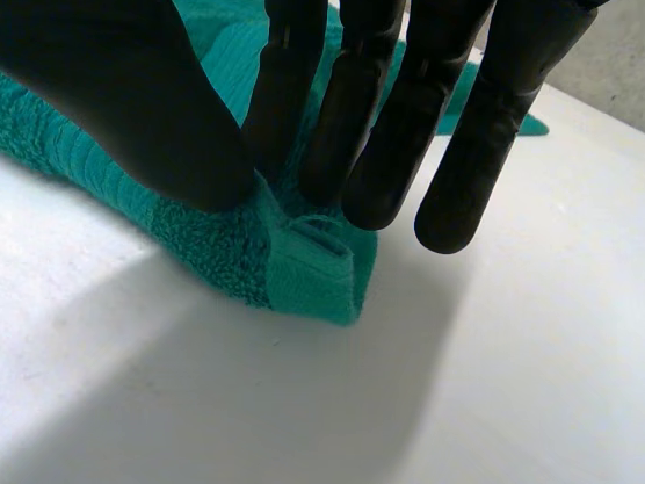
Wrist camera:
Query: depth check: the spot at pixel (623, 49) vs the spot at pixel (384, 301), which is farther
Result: spot at pixel (623, 49)
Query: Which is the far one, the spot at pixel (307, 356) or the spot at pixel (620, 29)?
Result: spot at pixel (620, 29)
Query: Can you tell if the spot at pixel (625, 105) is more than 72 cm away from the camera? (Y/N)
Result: N
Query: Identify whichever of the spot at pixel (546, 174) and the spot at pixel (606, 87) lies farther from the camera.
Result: spot at pixel (606, 87)
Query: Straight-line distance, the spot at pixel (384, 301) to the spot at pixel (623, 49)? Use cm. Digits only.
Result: 53.1
